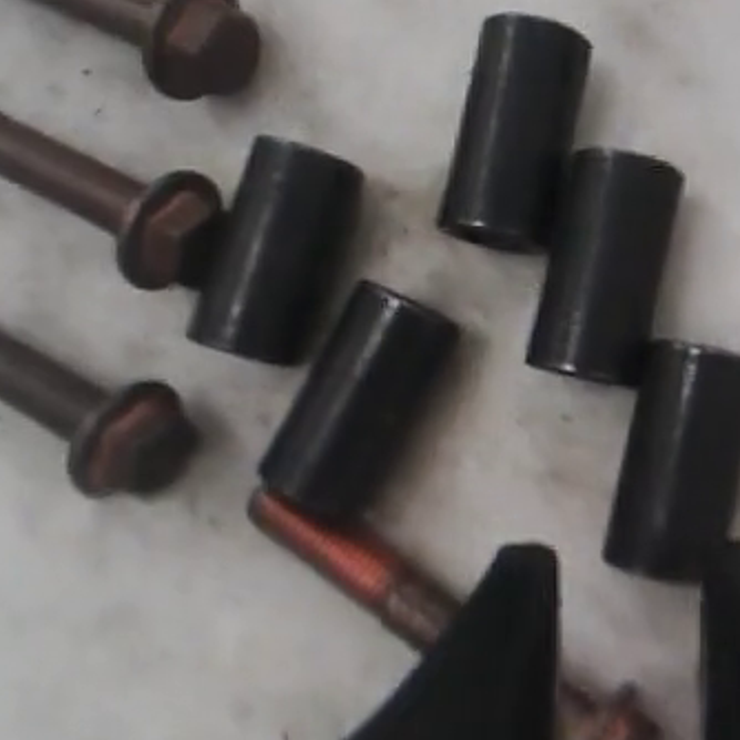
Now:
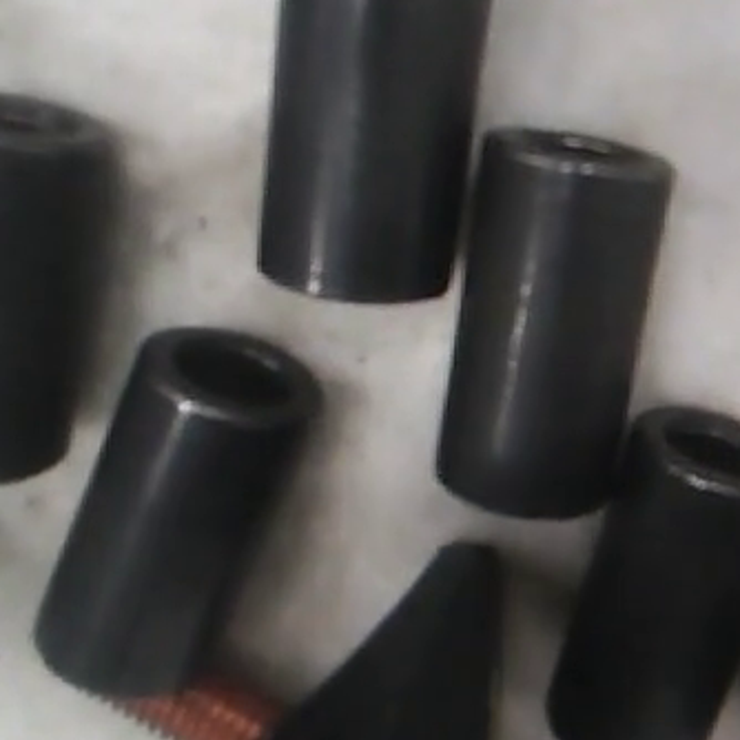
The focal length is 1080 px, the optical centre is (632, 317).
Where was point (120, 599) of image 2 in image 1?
[322, 434]
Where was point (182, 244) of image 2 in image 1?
[391, 244]
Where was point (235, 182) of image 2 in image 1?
[427, 208]
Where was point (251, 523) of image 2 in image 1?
[409, 398]
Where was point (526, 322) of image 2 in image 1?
[588, 245]
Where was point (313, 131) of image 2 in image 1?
[478, 138]
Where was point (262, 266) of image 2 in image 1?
[441, 224]
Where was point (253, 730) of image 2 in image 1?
[387, 565]
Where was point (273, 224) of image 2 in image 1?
[449, 195]
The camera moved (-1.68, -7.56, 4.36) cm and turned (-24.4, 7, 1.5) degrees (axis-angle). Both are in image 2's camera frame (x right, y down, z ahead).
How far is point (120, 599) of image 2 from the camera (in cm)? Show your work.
Same point in image 1: (322, 434)
Lens distortion: small
Without the rotation = (322, 434) rotated by (24.4, -7, -1.5) degrees = (150, -33)
Disparity in y = -33 - 599 = -632 px
Pixels from centre = -33 - 317 = -350 px
Depth = (focal length * move down - pixels from centre * move ahead) / disparity = (1080 * (-7.56) - (-350) * 4.36) / (-632) = (-8164.8 - (-1526)) / (-632) = -6638.8 / (-632) = 10.5 cm
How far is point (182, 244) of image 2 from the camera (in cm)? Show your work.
Same point in image 1: (391, 244)
Lens distortion: small
Without the rotation = (391, 244) rotated by (24.4, -7, -1.5) degrees = (194, -268)
Disparity in y = -268 - 244 = -512 px
Pixels from centre = -268 - 317 = -585 px
Depth = (focal length * move down - pixels from centre * move ahead) / disparity = (1080 * (-7.56) - (-585) * 4.36) / (-512) = (-8164.8 - (-2550.6)) / (-512) = -5614.2 / (-512) = 11.0 cm
